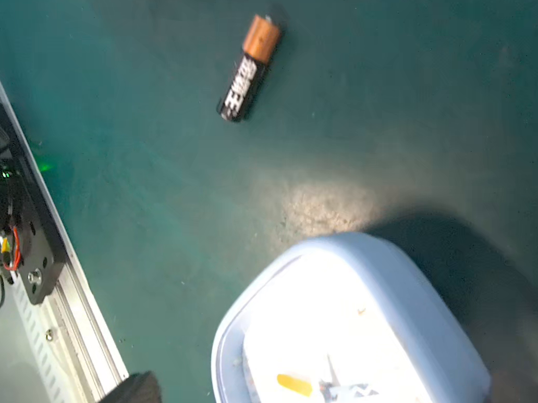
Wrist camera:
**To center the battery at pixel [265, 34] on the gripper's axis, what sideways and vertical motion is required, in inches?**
left: 1.2; up: 3.1

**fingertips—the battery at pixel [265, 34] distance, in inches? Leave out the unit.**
5.6

